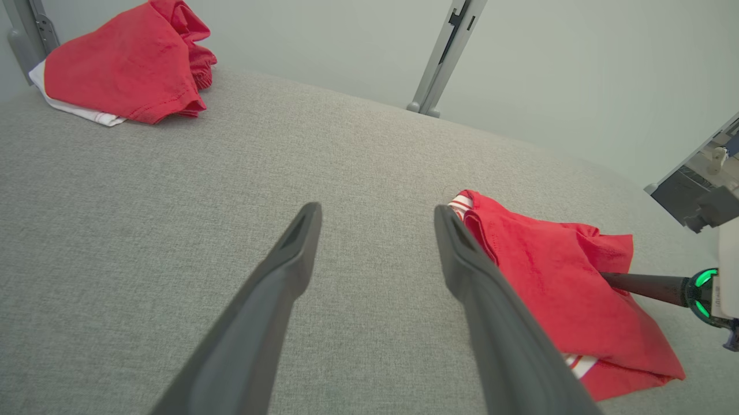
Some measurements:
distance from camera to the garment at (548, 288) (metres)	0.257
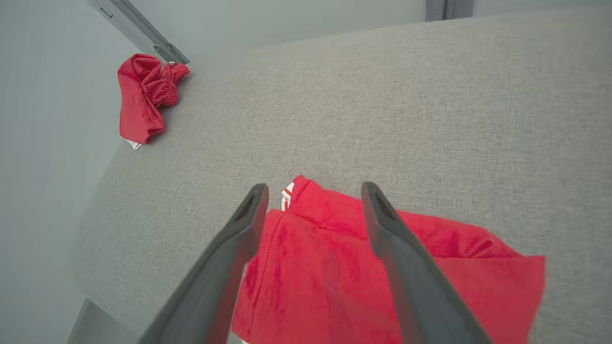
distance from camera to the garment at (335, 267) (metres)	0.186
